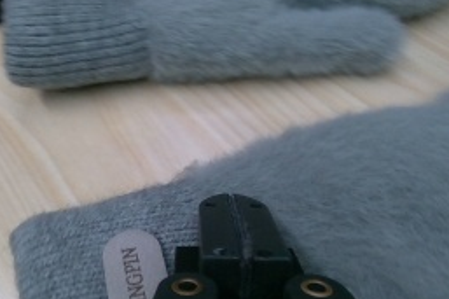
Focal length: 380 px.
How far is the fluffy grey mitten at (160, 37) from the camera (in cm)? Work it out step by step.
True size ≈ 16.8 cm
Edges: (6, 37), (400, 37)
Size in the image = 400 - 6 = 394 px
Depth = focal length * true size / size in the image = 380 * 16.8 / 394 = 16.2 cm
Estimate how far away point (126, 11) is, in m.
0.160
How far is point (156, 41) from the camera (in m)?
0.161
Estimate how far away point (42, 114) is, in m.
0.177
